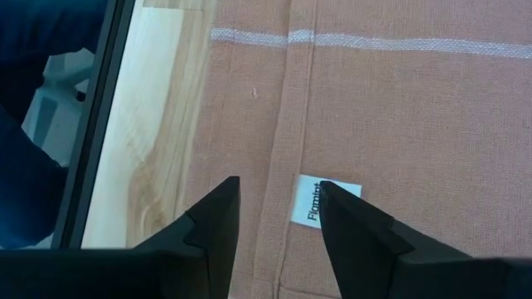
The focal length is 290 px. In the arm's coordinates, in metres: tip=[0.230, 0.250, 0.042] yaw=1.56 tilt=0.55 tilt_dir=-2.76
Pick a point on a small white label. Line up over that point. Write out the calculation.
Small white label: at (305, 205)
Where the gripper would land: (292, 187)
Error right in the image: about 0.007 m
Error up in the image: about -0.009 m
Image right, in the arm's axes = (cos(yaw), sin(yaw)) = (cos(1.56), sin(1.56)) = (0.011, 1.000)
Image up, in the arm's axes = (-sin(yaw), cos(yaw)) = (-1.000, 0.011)
Move = error right * image right + error up * image up = 0.007 * (0.011, 1.000) + (-0.009) * (-1.000, 0.011) = (0.009, 0.007) m
New position = tip + move = (0.230, 0.250) + (0.009, 0.007) = (0.239, 0.257) m
Length of the move = sqrt(0.009^2 + 0.007^2) = 0.011 m
Lined up before moving (within 0.02 m)? 0.011 < 0.02, so yes
